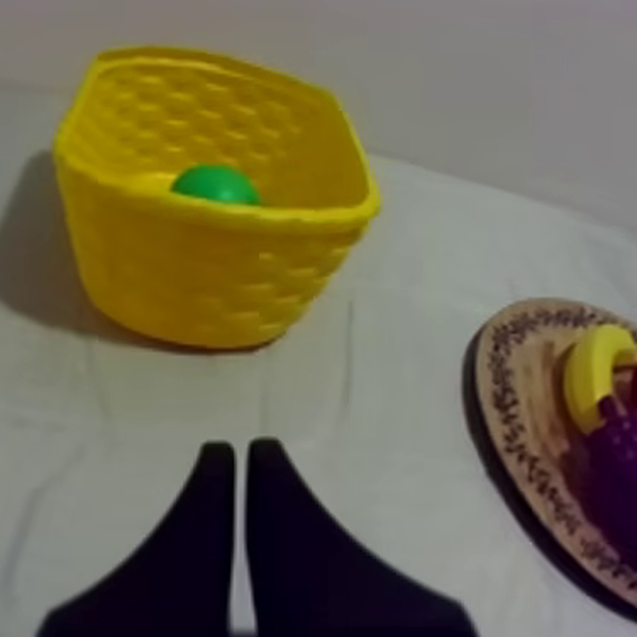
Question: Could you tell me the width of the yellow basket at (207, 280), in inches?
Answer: 6.8 inches

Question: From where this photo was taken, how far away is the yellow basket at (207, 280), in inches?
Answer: 14.2 inches

